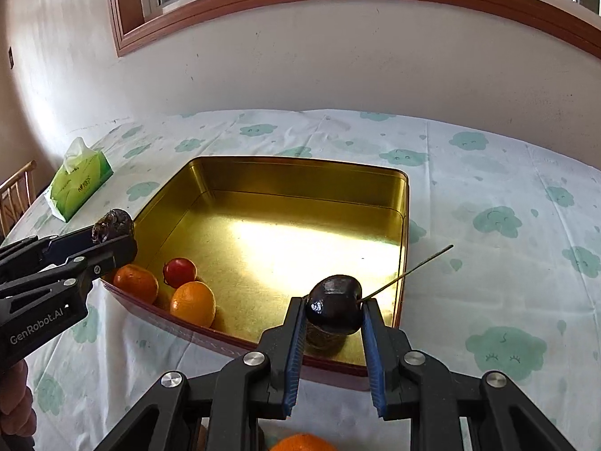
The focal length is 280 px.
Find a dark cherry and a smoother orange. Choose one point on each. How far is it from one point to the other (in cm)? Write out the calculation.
Dark cherry: pixel (333, 308), depth: about 11.1 cm
Smoother orange: pixel (131, 278), depth: about 18.0 cm
Difference across the image: about 16.5 cm
Depth difference = 18.0 - 11.1 = 6.9 cm
Distance = sqrt(difference across the image^2 + depth difference^2) = sqrt(16.5^2 + 6.9^2) = 17.9 cm
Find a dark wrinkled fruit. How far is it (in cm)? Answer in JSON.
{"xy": [116, 224], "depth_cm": 14.1}
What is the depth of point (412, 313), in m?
0.196
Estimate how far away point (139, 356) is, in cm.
16.9
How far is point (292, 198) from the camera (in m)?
0.291
